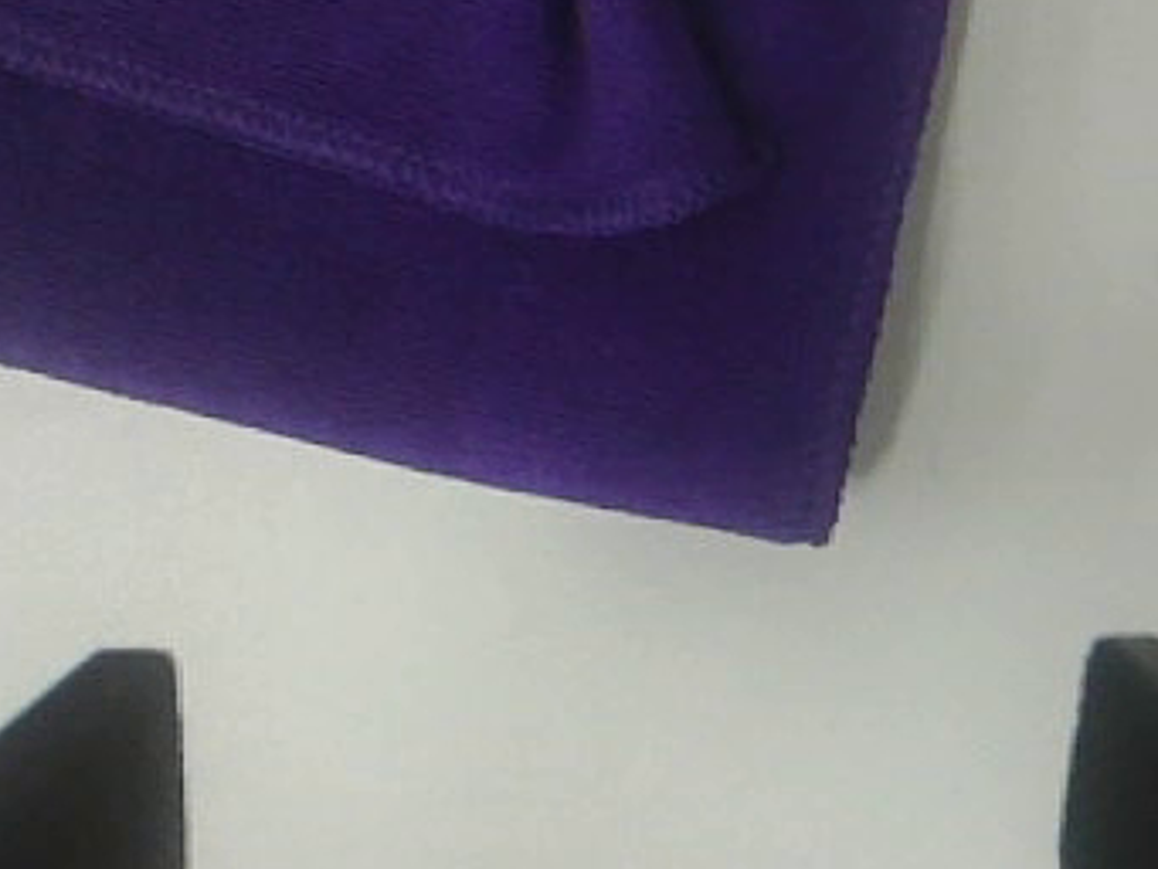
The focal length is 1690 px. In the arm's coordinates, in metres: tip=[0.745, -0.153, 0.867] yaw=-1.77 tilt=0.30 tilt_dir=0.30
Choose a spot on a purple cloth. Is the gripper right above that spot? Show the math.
Purple cloth: pixel (358, 11)
Spot straight below the gripper: (720, 474)
Gap right in the image ≈ -0.047 m
Gap up in the image ≈ 0.061 m
Image right, in the arm's axes = (cos(yaw), sin(yaw)) = (cos(-1.77), sin(-1.77)) = (-0.198, -0.980)
Image up, in the arm's axes = (-sin(yaw), cos(yaw)) = (0.980, -0.198)
Move = gap right × image right + gap up × image up = -0.047 × (-0.198, -0.980) + 0.061 × (0.980, -0.198) = (0.069, 0.034) m
Target = tip + move = (0.745, -0.153) + (0.069, 0.034) = (0.814, -0.119) m
Length of the move = √(0.069² + 0.034²) = 0.077 m
Lined up (within 0.02 m)? 0.077 ≥ 0.02, so no
